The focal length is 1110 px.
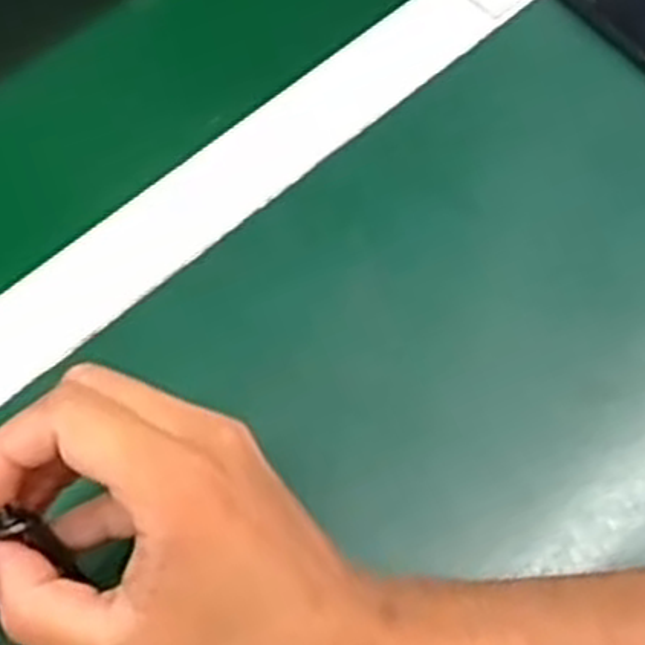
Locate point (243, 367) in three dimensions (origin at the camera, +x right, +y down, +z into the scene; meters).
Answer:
(-0.031, 0.017, 0.440)

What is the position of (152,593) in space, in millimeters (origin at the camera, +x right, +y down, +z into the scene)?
(-47, 73, 317)

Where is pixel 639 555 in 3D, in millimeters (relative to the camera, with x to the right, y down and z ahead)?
(111, 81, 405)

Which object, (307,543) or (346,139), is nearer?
(307,543)

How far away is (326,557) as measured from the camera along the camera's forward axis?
34.4 centimetres

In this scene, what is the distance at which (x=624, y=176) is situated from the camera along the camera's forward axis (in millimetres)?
466

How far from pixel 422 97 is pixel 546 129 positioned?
0.186 ft

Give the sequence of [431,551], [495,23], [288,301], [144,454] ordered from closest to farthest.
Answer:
[144,454]
[431,551]
[288,301]
[495,23]

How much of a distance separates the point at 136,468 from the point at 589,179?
0.812 ft

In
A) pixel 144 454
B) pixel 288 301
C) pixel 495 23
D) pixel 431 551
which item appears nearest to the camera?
pixel 144 454

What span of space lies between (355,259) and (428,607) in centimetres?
16.1

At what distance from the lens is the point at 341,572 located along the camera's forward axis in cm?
34.3

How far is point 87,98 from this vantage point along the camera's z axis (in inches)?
19.92

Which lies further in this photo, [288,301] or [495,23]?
[495,23]

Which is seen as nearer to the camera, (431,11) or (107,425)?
(107,425)

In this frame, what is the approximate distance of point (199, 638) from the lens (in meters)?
0.320

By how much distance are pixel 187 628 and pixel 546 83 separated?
0.289 metres

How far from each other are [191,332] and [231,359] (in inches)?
0.78

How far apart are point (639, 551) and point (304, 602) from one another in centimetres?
14.1

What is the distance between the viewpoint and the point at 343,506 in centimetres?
41.7

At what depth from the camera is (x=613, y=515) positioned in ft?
1.354

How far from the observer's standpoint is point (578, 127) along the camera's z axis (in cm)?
47.8

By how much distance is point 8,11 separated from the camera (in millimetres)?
1012
